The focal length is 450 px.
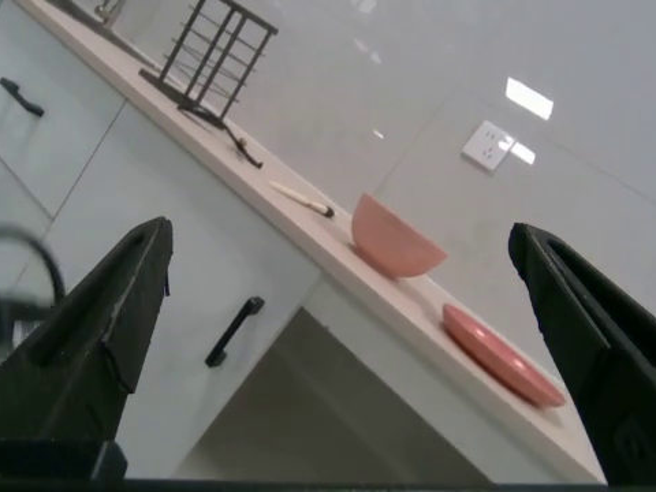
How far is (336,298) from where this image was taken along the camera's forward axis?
0.481m

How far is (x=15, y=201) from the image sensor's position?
0.687m

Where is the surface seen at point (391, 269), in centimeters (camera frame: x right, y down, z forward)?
(8.1, 3.0, 57.5)

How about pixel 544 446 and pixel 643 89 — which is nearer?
pixel 544 446

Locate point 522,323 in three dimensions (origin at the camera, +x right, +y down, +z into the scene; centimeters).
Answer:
(40.8, 16.2, 95.0)

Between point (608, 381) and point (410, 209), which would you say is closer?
point (608, 381)

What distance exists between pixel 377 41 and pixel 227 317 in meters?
0.858

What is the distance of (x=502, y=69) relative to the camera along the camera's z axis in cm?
98.5

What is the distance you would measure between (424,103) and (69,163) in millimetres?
761

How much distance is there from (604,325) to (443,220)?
3.141 ft

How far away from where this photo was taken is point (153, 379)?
56.1cm

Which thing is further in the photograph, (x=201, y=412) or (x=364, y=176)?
(x=364, y=176)

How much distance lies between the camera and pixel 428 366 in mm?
439

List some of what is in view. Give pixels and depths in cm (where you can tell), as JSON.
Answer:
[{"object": "pink plate", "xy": [503, 357]}, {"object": "pink bowl", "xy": [395, 239], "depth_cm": 55.8}, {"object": "black wire rack", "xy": [212, 55]}, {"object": "white-handled utensil", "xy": [302, 201]}]

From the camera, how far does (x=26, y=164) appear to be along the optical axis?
0.685 m

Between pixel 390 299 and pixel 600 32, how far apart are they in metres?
0.830

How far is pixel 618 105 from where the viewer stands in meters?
0.900

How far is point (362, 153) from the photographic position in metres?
1.096
